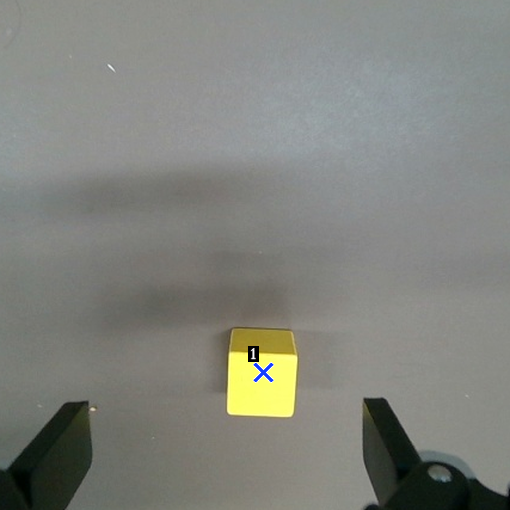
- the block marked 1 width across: 2 inches
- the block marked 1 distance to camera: 13 inches
